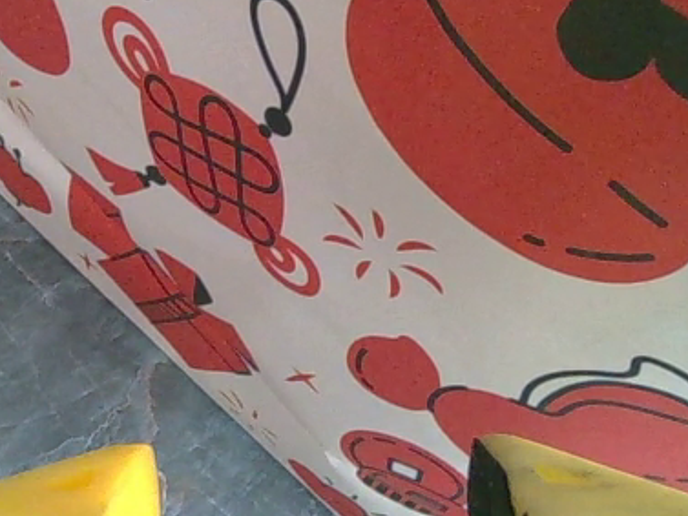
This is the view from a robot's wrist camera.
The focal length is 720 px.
Q1. Roughly how far is point x=114, y=303 from point x=342, y=285 in the actual scene? Reply in plain English.
A1. The actual distance between point x=114, y=303 and point x=342, y=285 is close to 11.8 centimeters.

Q2. Compare the depth of point x=203, y=181 and point x=466, y=214; which is closer to the camera? Reply in plain English.
A2. Depth-wise, of point x=203, y=181 and point x=466, y=214, the nearer is point x=466, y=214.

Q3. Give me the range from the camera to point x=66, y=343. Reply in plain English.
A3. The picture puts point x=66, y=343 at a depth of 23.0 centimeters.

Q4. Point x=114, y=303: less than 20 centimeters from camera? (Y/N)
A4. N

Q5. Say the depth of point x=455, y=409. Reply in plain English.
A5. The camera is separated from point x=455, y=409 by 15.2 centimeters.

Q6. Compute the depth difference, point x=342, y=285 minus point x=420, y=177. Reply in plain English.
A6. The depth of point x=342, y=285 exceeds that of point x=420, y=177 by 2.9 centimeters.

Q7. distance point x=455, y=409 and point x=466, y=214
Reply in plain English.
A7. The straight-line distance between point x=455, y=409 and point x=466, y=214 is 5.2 centimeters.

